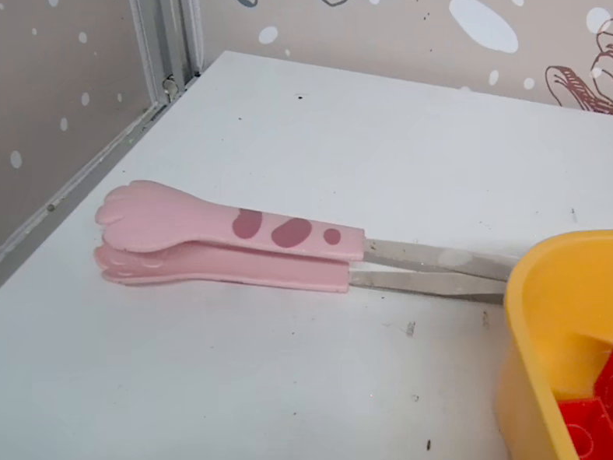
depth to point 485,322: 25 centimetres
closest between point 590,358 and point 525,384: point 525,384
sensor-to-point 551,112 distance: 42 centimetres
point 404,22 camera depth: 45 centimetres
